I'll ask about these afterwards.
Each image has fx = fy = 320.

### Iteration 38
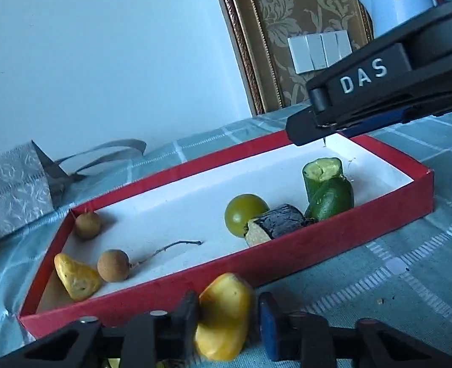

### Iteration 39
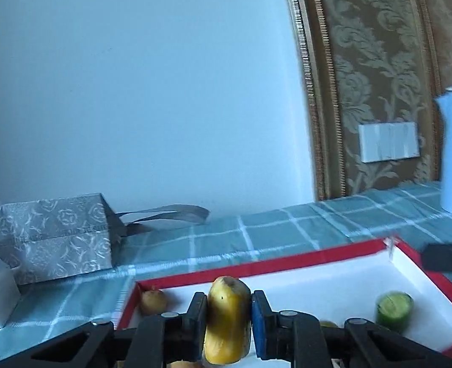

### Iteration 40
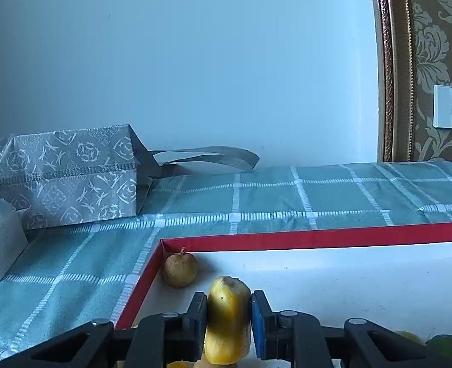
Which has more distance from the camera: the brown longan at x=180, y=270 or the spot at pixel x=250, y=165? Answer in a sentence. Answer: It's the spot at pixel x=250, y=165.
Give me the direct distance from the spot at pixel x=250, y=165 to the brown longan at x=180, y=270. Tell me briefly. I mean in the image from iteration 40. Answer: 281 mm or so.
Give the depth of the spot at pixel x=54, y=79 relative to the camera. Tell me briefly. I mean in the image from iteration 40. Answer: Close to 630 mm.
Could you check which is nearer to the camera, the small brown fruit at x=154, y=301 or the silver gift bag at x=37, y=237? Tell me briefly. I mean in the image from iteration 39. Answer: Going with the small brown fruit.
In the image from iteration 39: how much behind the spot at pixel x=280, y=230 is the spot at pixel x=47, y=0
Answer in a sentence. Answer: My estimate is 111 mm.
